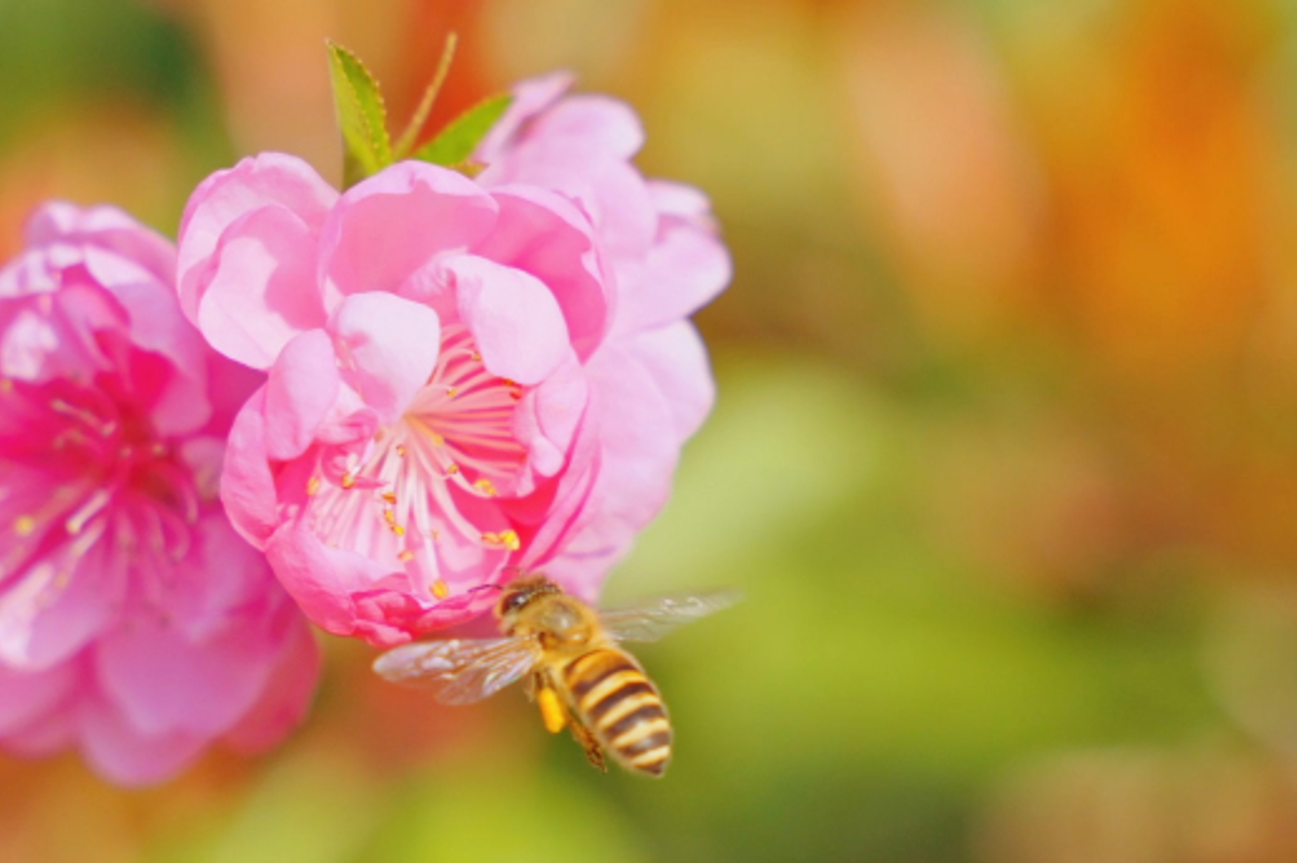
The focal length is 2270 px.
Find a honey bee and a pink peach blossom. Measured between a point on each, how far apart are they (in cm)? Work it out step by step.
Honey bee: pixel (565, 668), depth ≈ 14.5 cm
Pink peach blossom: pixel (61, 505), depth ≈ 15.4 cm
Difference in the image plane ≈ 3.5 cm
Depth difference = 15.4 - 14.5 = 0.9 cm
Straight-line distance = √(difference in the image plane² + depth difference²) = √(3.5² + 0.9²) = 3.6 cm
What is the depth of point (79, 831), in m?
0.204
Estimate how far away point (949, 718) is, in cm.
20.7
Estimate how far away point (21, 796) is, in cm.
20.5
